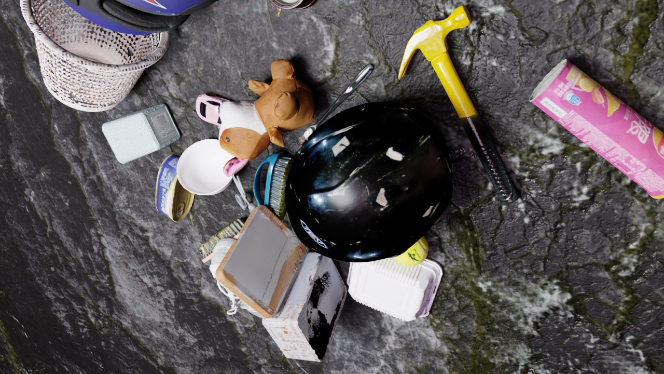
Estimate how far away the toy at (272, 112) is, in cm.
80.5
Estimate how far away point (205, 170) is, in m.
0.913
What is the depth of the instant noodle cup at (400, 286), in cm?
89.6
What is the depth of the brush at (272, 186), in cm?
91.0
